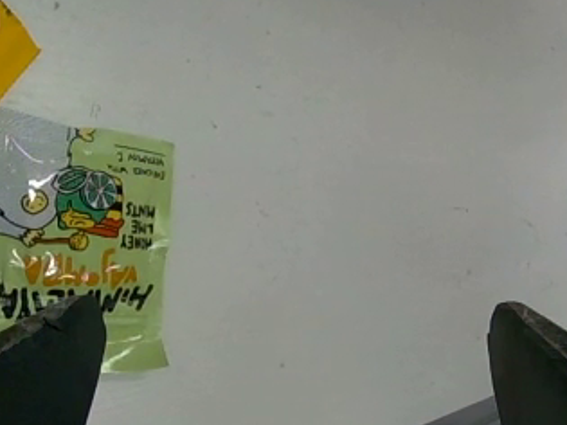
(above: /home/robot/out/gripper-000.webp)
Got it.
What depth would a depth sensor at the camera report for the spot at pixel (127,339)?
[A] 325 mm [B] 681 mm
[A] 325 mm
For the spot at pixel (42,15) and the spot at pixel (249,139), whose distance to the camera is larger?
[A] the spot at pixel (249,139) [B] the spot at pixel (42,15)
[A] the spot at pixel (249,139)
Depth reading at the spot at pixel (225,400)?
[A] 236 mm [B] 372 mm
[B] 372 mm
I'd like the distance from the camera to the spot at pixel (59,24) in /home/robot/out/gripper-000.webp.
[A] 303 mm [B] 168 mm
[A] 303 mm
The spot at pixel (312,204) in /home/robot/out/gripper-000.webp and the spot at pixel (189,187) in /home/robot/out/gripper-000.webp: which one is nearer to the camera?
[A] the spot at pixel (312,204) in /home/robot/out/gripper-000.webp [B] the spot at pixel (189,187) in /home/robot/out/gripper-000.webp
[B] the spot at pixel (189,187) in /home/robot/out/gripper-000.webp
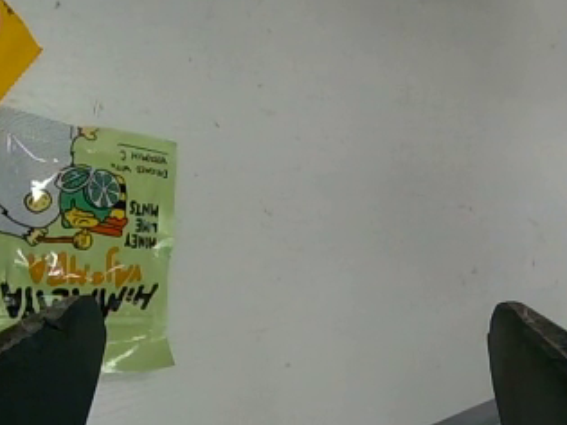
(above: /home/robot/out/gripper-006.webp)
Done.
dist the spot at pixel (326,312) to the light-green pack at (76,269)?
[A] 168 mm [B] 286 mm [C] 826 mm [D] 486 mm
[A] 168 mm
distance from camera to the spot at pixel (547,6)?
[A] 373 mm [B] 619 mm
[B] 619 mm
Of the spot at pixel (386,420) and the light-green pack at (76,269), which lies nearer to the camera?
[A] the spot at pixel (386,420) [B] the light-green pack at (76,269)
[B] the light-green pack at (76,269)
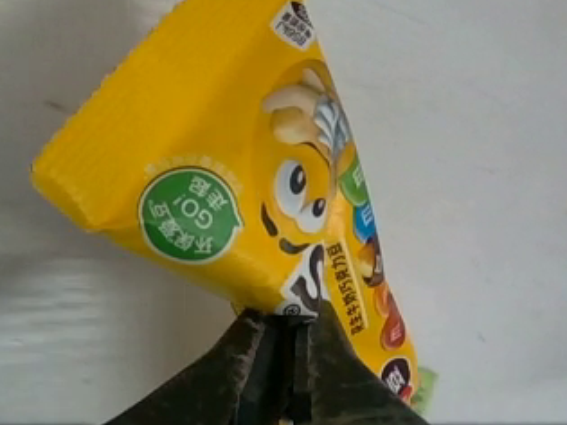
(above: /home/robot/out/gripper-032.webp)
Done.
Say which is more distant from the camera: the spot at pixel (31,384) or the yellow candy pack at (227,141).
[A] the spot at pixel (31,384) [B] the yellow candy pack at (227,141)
[A] the spot at pixel (31,384)
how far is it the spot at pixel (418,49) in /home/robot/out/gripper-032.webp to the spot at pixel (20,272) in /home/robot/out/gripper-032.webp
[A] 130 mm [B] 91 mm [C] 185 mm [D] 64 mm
[A] 130 mm
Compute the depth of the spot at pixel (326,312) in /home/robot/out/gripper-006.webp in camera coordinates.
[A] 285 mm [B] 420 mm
[B] 420 mm
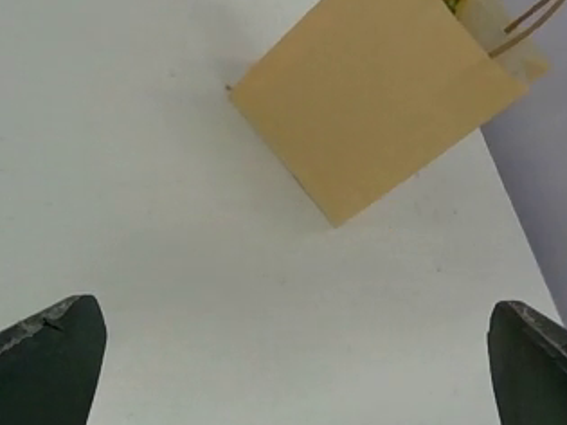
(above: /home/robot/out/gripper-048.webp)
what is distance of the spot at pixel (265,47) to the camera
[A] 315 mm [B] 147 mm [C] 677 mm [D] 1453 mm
[C] 677 mm
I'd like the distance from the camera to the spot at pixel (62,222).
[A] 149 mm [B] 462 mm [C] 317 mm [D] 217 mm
[B] 462 mm
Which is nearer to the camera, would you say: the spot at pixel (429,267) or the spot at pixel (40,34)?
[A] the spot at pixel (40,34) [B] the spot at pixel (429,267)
[A] the spot at pixel (40,34)
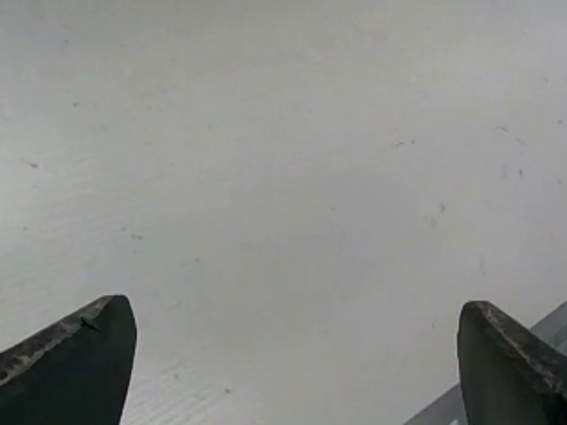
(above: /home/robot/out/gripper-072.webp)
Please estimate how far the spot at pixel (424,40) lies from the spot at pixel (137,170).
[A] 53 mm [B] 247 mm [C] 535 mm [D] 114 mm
[B] 247 mm
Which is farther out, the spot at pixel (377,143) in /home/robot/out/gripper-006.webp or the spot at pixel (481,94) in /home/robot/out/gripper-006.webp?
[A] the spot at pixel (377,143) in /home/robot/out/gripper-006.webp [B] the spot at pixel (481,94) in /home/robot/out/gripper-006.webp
[B] the spot at pixel (481,94) in /home/robot/out/gripper-006.webp
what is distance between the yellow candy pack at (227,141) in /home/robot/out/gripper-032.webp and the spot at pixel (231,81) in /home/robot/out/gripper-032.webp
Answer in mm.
10 mm
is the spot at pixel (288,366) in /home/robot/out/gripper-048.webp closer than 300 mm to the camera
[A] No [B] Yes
[A] No
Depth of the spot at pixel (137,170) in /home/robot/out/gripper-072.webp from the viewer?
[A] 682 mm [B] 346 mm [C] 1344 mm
[B] 346 mm
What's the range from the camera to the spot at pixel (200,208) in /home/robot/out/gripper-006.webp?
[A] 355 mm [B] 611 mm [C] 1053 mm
[A] 355 mm
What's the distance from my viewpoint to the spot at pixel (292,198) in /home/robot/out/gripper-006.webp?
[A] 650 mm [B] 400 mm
[B] 400 mm
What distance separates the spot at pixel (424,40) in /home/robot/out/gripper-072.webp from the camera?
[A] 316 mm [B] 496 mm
[B] 496 mm
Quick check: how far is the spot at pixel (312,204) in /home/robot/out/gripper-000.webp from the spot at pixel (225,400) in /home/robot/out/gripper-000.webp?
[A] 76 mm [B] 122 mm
[B] 122 mm
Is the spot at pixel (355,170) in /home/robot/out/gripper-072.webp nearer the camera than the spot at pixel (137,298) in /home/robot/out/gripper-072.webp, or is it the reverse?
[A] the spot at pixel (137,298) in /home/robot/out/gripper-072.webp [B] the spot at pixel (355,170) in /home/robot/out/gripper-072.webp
[A] the spot at pixel (137,298) in /home/robot/out/gripper-072.webp
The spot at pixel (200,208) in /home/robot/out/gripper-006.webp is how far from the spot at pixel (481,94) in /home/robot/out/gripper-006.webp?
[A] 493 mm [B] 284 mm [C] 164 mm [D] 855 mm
[B] 284 mm
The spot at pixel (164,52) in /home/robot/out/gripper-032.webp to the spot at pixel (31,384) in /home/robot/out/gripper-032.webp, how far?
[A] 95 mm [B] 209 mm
[A] 95 mm
